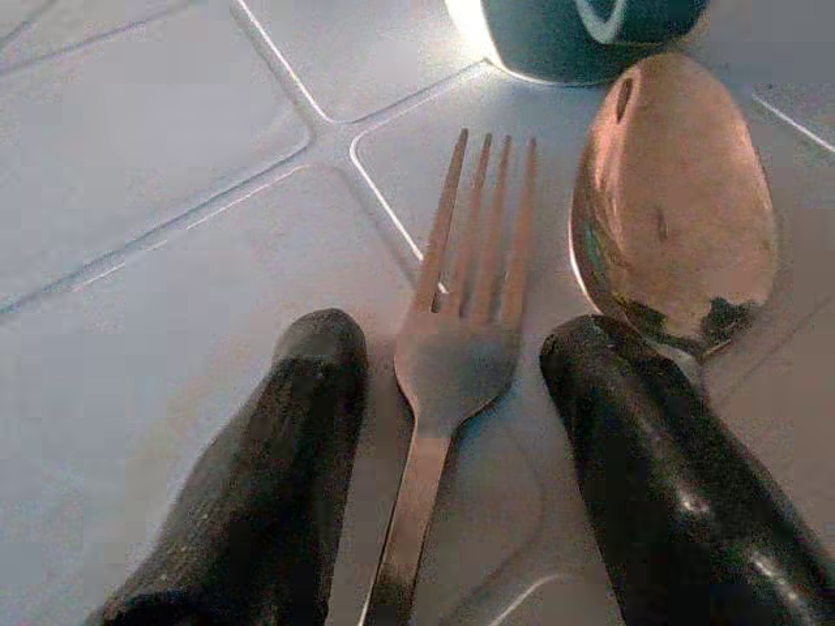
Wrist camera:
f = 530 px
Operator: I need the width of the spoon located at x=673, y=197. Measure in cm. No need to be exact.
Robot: 5 centimeters
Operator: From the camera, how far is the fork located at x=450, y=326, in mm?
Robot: 103 millimeters
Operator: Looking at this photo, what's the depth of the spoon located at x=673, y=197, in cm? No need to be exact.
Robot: 10 centimeters
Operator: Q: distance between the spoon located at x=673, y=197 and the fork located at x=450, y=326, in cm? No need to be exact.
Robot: 5 centimeters
